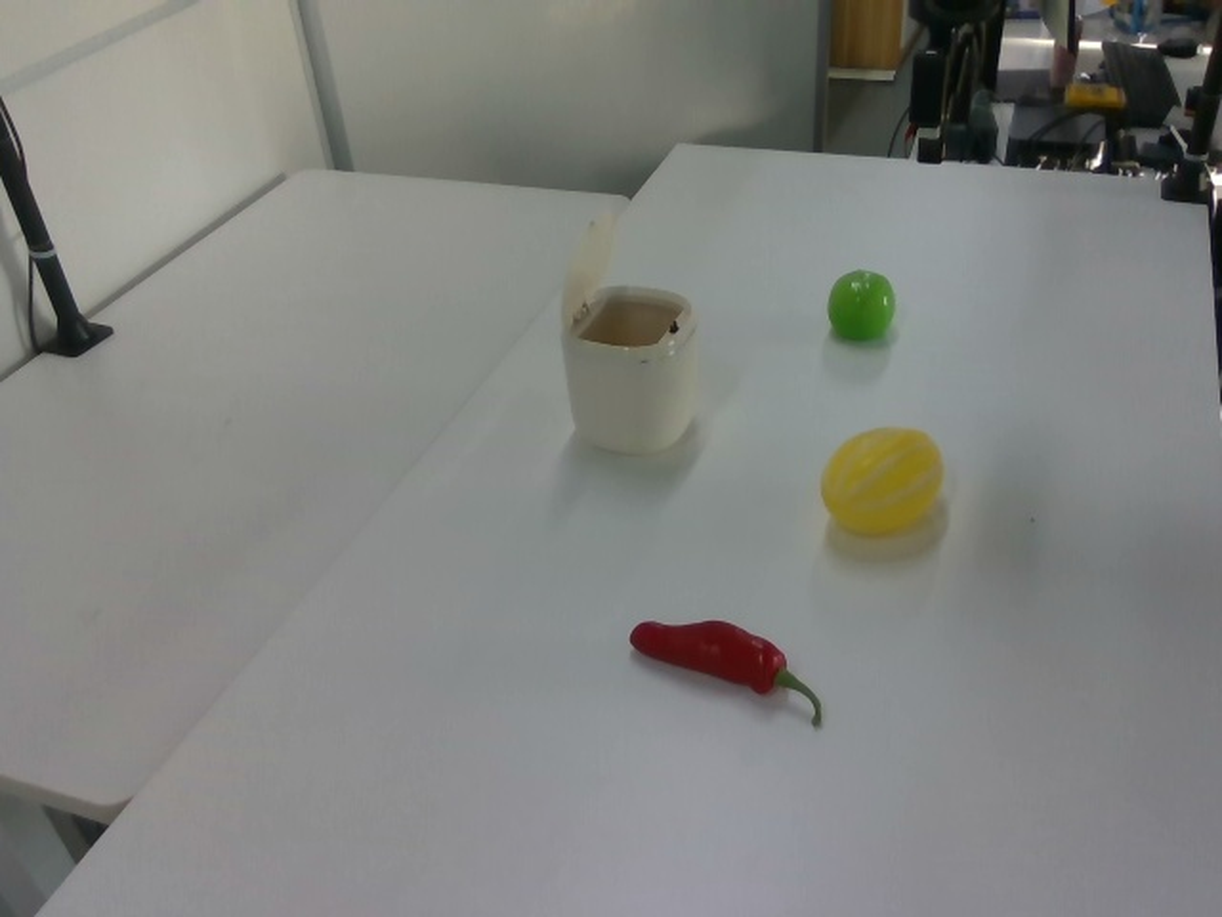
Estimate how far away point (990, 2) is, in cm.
95.6
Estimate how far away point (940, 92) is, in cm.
96.3
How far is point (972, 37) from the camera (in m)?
1.003
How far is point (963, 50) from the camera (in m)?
0.986
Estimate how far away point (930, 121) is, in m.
0.979
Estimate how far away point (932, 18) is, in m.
0.964
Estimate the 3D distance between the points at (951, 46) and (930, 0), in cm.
4.1
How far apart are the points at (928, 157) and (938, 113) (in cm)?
5.2
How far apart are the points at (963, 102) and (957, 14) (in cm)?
13.3
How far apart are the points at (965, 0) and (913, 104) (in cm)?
8.7
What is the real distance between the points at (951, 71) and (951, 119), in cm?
10.5
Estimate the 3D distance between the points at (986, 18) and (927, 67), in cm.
6.5
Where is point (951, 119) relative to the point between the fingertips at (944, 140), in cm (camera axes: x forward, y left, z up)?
2.9, -1.6, 2.8
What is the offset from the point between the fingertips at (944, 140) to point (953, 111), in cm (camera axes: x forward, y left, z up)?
2.4, -1.6, 3.3
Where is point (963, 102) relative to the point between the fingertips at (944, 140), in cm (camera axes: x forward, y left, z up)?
1.5, -2.2, 3.9
